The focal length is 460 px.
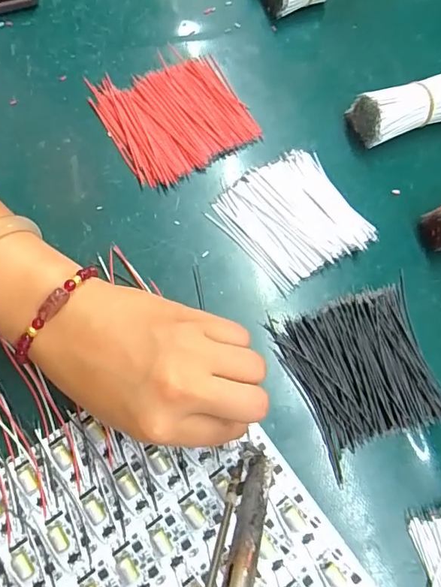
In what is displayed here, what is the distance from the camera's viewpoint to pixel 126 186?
328mm

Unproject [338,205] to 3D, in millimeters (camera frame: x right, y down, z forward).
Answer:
(83, -64, 336)

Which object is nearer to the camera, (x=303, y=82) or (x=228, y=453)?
(x=228, y=453)

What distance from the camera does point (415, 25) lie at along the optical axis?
397 millimetres

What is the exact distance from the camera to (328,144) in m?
0.356

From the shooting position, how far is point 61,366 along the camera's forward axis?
22.9 centimetres

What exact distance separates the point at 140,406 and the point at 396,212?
0.783 ft

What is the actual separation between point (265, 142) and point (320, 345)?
0.519ft

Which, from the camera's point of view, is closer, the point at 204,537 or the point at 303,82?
the point at 204,537

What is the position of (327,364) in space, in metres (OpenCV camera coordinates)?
(0.068, 0.045, 0.308)

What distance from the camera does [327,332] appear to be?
1.030 ft

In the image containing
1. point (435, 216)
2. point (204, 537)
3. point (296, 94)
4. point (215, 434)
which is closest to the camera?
point (215, 434)

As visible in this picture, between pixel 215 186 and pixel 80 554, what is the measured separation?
0.247 metres

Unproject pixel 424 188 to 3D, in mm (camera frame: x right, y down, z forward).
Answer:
(151, -80, 357)

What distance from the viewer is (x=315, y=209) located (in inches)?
12.99

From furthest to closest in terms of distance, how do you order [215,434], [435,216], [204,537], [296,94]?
[296,94] → [435,216] → [204,537] → [215,434]

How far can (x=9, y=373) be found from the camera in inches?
11.15

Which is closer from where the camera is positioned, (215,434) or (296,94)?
(215,434)

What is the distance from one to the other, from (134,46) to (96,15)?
43 mm

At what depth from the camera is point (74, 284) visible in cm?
23.2

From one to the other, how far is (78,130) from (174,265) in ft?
0.422

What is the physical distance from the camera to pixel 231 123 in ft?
1.127

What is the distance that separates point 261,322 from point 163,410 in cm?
11.8
